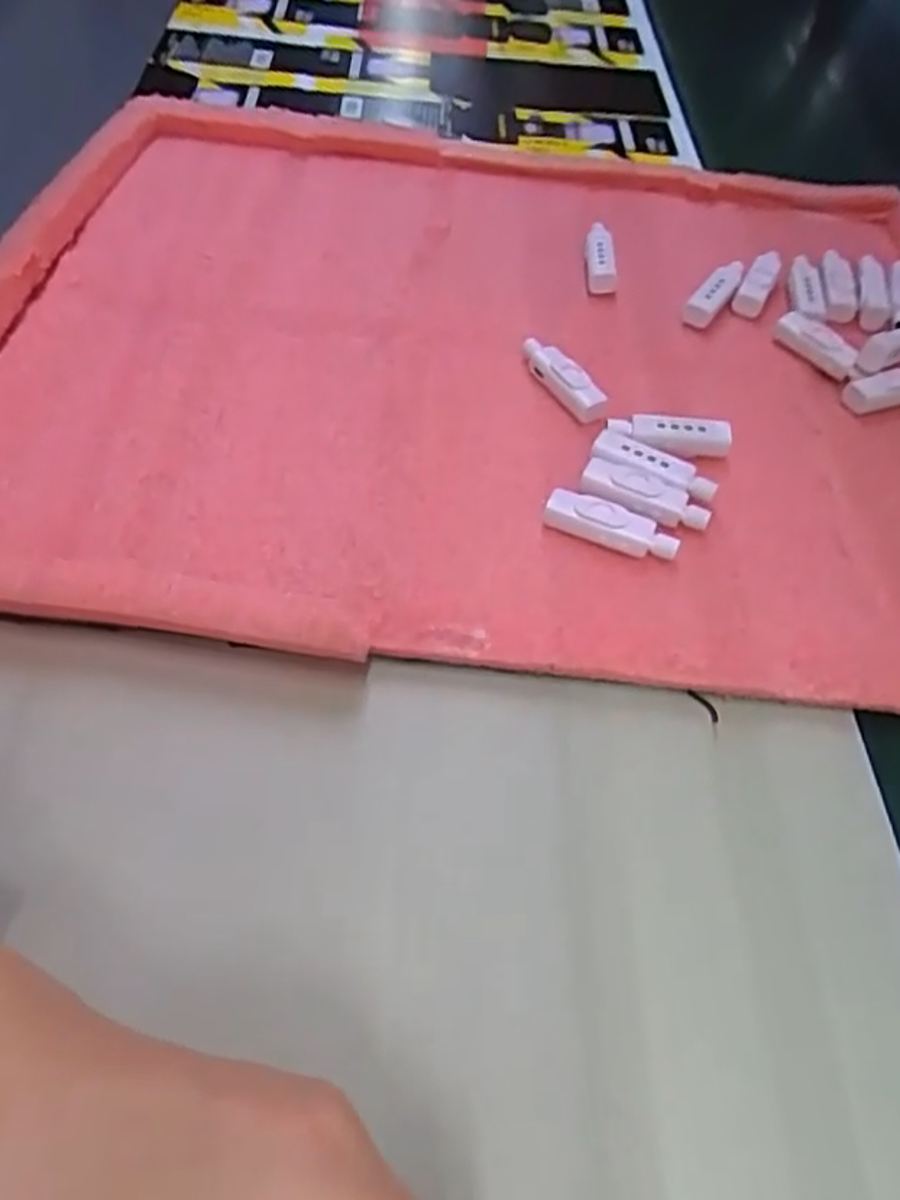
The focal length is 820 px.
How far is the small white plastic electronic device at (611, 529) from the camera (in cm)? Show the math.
Edge pixels: (546, 504), (678, 549)
Real size ≈ 5.8 cm
Size in pixels = √((678 - 546)² + (549 - 504)²) = 139 px
Distance from the camera = focal length · real size / size in pixels = 820 · 5.8 / 139 = 34.2 cm
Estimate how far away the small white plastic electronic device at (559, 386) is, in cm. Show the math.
Edge pixels: (524, 340), (602, 417)
Real size ≈ 5.3 cm
Size in pixels = √((602 - 524)² + (417 - 340)²) = 110 px
Distance from the camera = focal length · real size / size in pixels = 820 · 5.3 / 110 = 39.5 cm
